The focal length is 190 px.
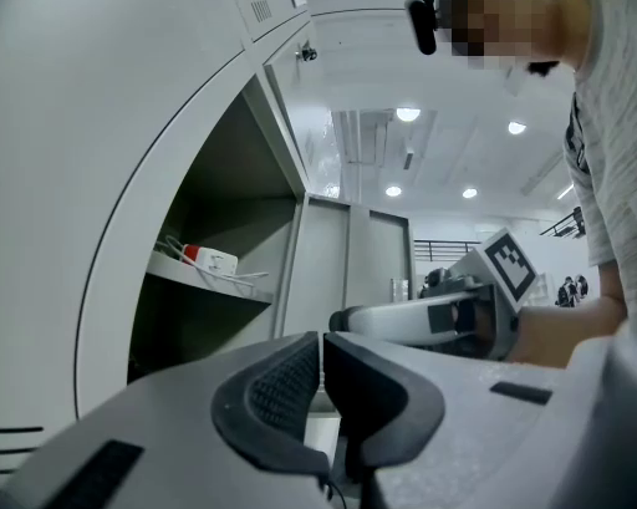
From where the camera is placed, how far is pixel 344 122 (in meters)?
3.516

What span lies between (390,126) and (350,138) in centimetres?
95.7

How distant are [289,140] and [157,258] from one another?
255mm

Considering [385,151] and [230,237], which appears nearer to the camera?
[230,237]

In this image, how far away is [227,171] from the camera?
1.162 feet

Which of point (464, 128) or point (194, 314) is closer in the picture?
point (194, 314)

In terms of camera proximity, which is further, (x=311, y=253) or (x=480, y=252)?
(x=311, y=253)

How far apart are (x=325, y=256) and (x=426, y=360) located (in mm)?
302

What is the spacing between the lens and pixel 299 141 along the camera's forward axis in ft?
1.024

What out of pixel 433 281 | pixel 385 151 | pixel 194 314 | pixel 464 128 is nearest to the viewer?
pixel 433 281

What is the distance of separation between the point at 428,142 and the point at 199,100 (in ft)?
16.439

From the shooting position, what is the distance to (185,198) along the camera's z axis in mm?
491

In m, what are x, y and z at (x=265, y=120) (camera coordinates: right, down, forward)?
(-0.075, -0.186, 0.221)

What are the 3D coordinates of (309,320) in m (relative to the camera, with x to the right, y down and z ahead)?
(-0.017, 0.118, 0.328)

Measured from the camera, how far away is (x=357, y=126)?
3.534 m

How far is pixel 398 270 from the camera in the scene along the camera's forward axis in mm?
388

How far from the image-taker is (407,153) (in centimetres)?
395.1

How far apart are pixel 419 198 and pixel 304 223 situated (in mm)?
6215

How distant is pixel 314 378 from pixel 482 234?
7534 millimetres

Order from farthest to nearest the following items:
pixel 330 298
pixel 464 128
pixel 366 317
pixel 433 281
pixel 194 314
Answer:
pixel 464 128 → pixel 194 314 → pixel 330 298 → pixel 433 281 → pixel 366 317

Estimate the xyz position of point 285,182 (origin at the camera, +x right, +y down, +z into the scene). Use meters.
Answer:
(-0.069, -0.150, 0.373)

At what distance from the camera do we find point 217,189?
43.0cm

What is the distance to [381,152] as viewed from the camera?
4.198m
